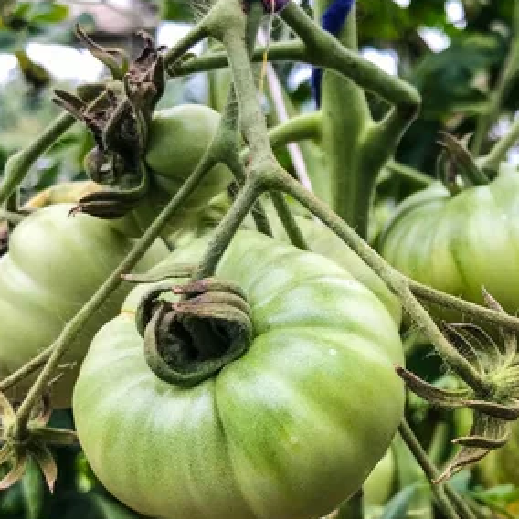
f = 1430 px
Q: Guess how far pixel x=165, y=159 is from the lens. I need it in inches. A rough figure will do. Write numbers in words.
A: eighteen inches
Q: From the viewpoint of this shot, is the green tomato at x=253, y=402 under 12 inches away? Return a boolean.
A: false
Q: i need the depth for pixel x=315, y=368
I need it in inches. A rough figure will do. Write numbers in words.
A: fifteen inches
Q: Find the depth of the tomato calyx at x=117, y=127. I need it in inches. A rough figure will do. Write numbers in words.
A: seventeen inches
Q: Looking at this photo, what's the depth of pixel x=307, y=386? I need it in inches. A rough figure will do. Write numbers in words.
A: fifteen inches
